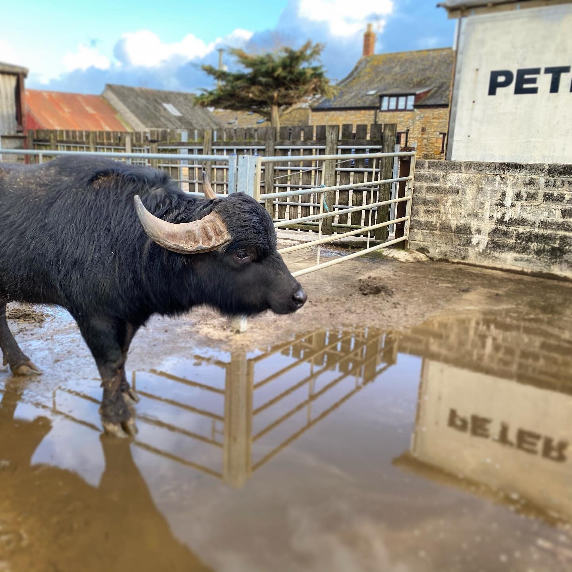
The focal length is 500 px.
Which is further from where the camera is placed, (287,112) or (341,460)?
(287,112)

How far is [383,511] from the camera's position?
215 cm

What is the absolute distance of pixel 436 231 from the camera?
707cm

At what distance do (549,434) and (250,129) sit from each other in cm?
816

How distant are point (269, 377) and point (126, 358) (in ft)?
3.23

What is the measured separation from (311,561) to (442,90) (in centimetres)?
2755

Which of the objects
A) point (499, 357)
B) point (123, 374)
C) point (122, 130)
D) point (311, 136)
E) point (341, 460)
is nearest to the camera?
point (341, 460)

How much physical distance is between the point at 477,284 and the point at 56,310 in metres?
4.60

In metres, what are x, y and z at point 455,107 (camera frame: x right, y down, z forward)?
(2.51, -2.64, 7.41)

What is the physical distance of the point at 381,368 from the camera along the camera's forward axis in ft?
12.1

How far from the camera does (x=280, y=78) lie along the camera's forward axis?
22703 millimetres

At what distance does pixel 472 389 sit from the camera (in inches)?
134

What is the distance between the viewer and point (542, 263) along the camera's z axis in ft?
20.7

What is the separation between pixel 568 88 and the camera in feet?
21.5

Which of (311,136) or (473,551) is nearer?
(473,551)

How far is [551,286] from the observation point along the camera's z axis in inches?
233

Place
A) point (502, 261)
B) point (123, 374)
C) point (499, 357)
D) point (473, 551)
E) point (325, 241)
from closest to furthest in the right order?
point (473, 551), point (123, 374), point (499, 357), point (325, 241), point (502, 261)

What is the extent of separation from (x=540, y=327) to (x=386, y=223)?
9.23 ft

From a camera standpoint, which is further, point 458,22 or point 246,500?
point 458,22

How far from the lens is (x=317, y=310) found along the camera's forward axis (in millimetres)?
4875

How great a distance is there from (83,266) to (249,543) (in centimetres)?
172

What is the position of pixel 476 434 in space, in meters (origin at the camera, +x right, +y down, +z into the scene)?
(1.07, 0.84, 2.81)

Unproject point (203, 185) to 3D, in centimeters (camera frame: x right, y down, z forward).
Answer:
(-54, -66, 330)
